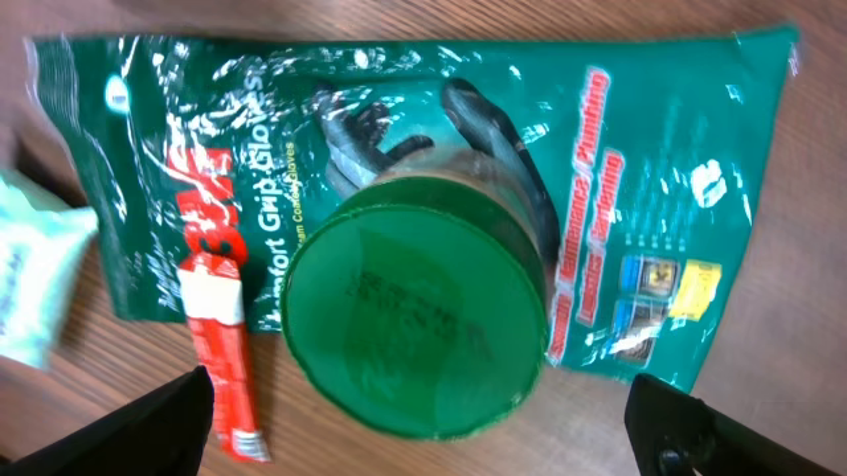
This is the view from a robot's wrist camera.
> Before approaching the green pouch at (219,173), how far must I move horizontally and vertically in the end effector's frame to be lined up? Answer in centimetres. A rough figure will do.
left by 9cm; up by 2cm
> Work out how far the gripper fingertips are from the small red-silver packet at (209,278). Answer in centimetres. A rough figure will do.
14cm
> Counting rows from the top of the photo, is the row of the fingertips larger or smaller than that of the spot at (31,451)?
smaller
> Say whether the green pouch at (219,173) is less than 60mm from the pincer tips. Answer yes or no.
no
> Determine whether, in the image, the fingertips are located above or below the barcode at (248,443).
above
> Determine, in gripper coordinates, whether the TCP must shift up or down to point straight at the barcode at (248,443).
down
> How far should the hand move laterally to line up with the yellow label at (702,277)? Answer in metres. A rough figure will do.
right by 0.10m
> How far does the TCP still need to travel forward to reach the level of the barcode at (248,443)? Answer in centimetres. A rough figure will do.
10cm
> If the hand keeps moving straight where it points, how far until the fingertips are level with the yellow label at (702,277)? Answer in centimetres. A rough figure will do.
7cm
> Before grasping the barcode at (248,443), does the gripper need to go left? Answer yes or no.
yes
